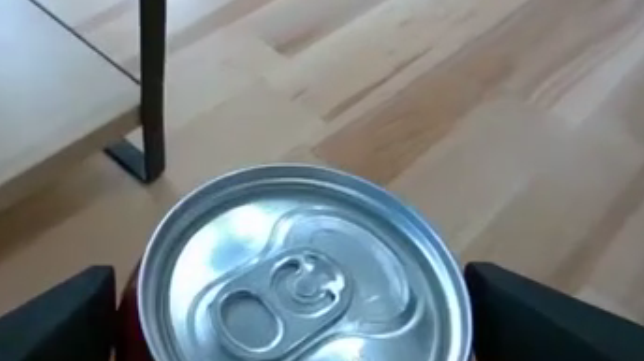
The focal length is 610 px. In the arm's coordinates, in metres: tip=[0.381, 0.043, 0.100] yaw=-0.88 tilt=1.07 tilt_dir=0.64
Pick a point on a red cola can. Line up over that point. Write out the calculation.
Red cola can: pixel (296, 348)
Spot straight below the gripper: (296, 294)
Error right in the picture: about -0.002 m
Error up in the picture: about -0.015 m
Picture right, in the arm's axes = (cos(yaw), sin(yaw)) = (cos(-0.88), sin(-0.88)) = (0.637, -0.771)
Picture up, in the arm's axes = (-sin(yaw), cos(yaw)) = (0.771, 0.637)
Move = error right * picture right + error up * picture up = -0.002 * (0.637, -0.771) + (-0.015) * (0.771, 0.637) = (-0.013, -0.008) m
Goal = tip + move = (0.381, 0.043) + (-0.013, -0.008) = (0.368, 0.035) m
Length of the move = sqrt((-0.013)^2 + (-0.008)^2) = 0.015 m
Lined up before the move (within 0.02 m)? 0.015 < 0.02, so yes
